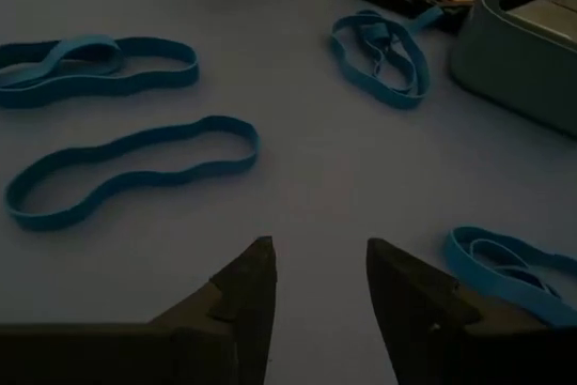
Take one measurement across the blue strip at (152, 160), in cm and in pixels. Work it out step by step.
Real span ≈ 15.6 cm
Endpoints: (6, 206), (255, 129)
Apparent span = √((255 − 6)² + (206 − 129)²) = 261 px
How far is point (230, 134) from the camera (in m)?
0.264
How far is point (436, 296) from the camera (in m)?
0.069
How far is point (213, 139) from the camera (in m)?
0.257
